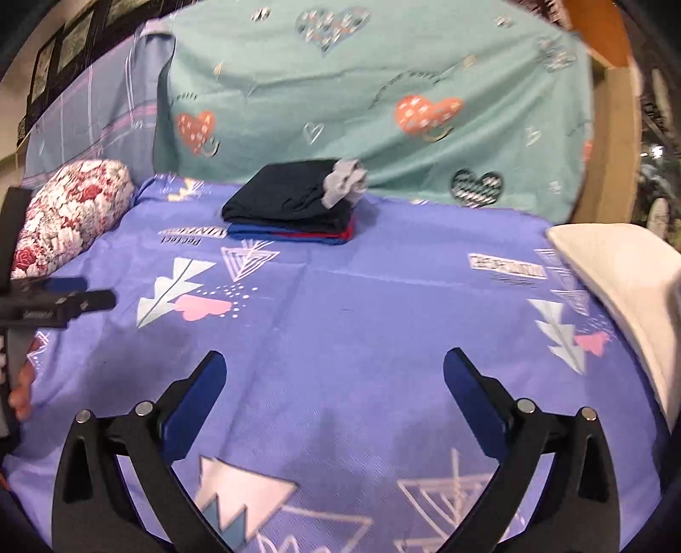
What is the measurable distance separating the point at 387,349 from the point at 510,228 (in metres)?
0.442

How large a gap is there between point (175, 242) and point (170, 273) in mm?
88

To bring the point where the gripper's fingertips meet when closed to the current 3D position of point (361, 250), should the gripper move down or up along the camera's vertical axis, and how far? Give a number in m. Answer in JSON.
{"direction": "up", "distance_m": 0.082}

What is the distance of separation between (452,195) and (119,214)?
930 mm

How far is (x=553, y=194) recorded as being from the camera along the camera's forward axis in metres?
0.520

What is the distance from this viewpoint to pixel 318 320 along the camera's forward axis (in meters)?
0.304

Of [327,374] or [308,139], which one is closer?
[327,374]

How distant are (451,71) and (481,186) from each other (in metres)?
0.306

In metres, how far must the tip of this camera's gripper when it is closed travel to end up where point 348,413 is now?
0.112

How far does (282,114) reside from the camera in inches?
20.86

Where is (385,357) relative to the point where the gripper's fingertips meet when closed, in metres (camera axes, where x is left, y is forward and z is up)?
(-0.049, 0.132, -0.046)

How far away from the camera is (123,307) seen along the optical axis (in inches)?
11.83

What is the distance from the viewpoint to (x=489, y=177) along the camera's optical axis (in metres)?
0.556

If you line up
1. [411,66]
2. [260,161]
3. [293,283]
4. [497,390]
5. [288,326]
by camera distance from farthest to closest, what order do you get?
[260,161] → [411,66] → [293,283] → [288,326] → [497,390]

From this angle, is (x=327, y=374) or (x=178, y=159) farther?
(x=178, y=159)

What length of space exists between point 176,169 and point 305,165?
1.664 ft

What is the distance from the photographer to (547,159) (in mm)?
481

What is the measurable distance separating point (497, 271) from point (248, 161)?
0.626 metres

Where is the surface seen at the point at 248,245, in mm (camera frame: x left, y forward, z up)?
(150, 429, 57)

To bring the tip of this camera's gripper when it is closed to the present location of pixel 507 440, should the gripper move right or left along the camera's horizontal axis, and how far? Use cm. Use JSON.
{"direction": "right", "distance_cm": 5.0}

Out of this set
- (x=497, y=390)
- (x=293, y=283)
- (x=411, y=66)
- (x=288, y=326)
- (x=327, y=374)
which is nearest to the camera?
(x=497, y=390)

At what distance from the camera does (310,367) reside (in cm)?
24.9

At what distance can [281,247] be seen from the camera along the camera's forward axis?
42.5cm

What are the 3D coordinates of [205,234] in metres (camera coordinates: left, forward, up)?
(0.247, 0.445, 0.084)

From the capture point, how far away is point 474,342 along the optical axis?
27.7cm

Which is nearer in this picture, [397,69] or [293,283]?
[293,283]

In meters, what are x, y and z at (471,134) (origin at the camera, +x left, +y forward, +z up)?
(-0.321, 0.500, 0.346)
